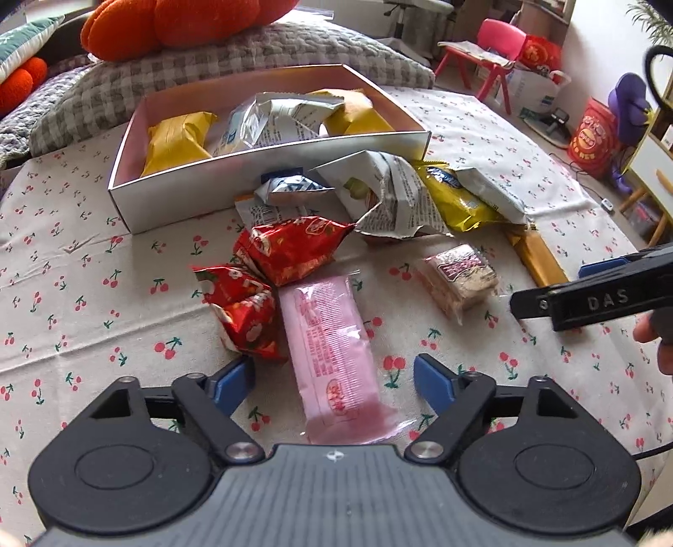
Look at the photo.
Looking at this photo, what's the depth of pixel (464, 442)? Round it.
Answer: 6 centimeters.
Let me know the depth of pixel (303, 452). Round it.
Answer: 6 centimeters.
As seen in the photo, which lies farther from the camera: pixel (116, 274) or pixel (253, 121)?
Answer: Pixel (253, 121).
